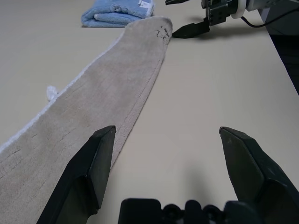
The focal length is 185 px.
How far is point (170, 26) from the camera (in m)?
0.396
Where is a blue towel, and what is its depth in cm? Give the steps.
Position in the image: (117, 12)
Edge pixels: (83, 13), (152, 13)
Size in the image = 152 − 83 = 69 px
Real size ≈ 18.1 cm
Distance = focal length × real size ÷ size in the image = 185 × 18.1 ÷ 69 = 48.5 cm
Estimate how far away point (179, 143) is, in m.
0.202
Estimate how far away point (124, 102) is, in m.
0.238
